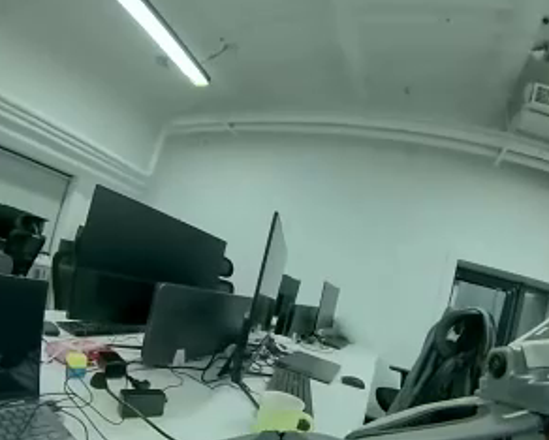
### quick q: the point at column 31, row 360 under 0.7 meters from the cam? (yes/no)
yes

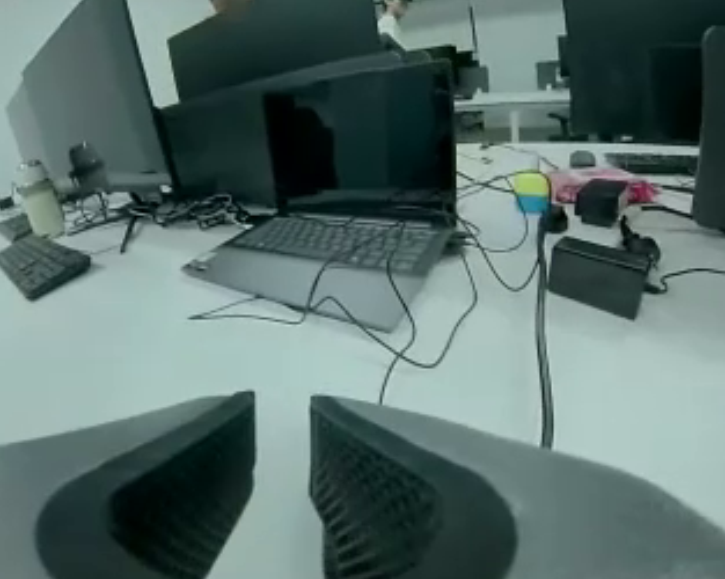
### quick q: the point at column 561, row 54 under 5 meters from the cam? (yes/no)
yes

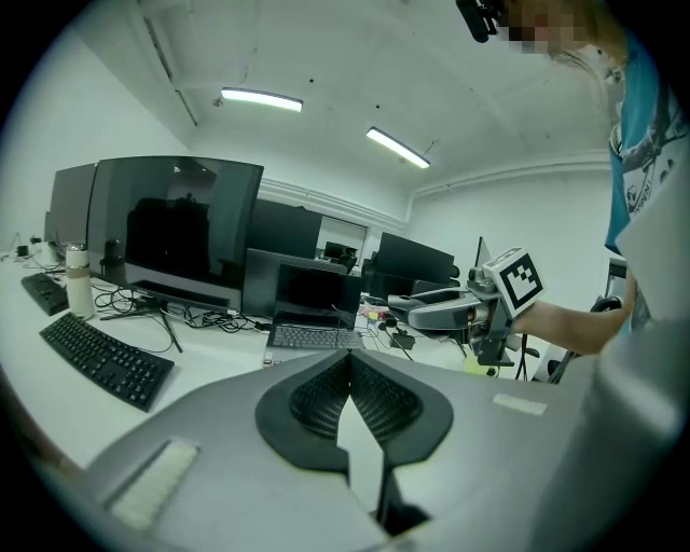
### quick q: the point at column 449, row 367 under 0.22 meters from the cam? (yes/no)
no

